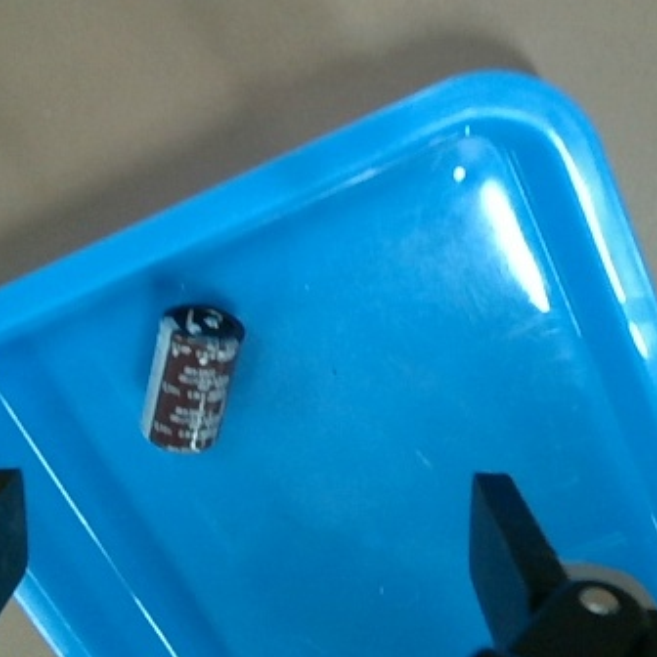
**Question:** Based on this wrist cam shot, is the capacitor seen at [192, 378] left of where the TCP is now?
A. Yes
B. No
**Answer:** A. Yes

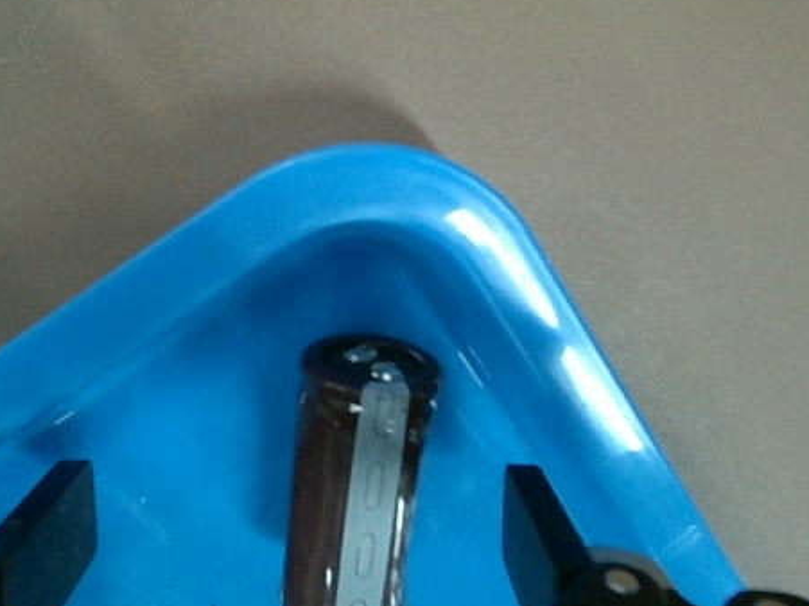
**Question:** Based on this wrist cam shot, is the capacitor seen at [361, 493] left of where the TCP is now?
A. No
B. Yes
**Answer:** A. No

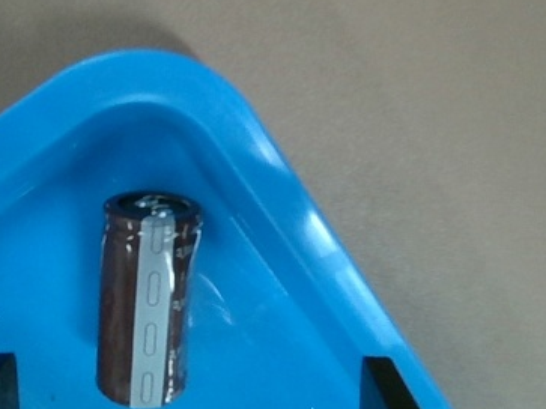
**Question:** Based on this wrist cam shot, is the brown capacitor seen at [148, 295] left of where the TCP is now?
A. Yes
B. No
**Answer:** A. Yes

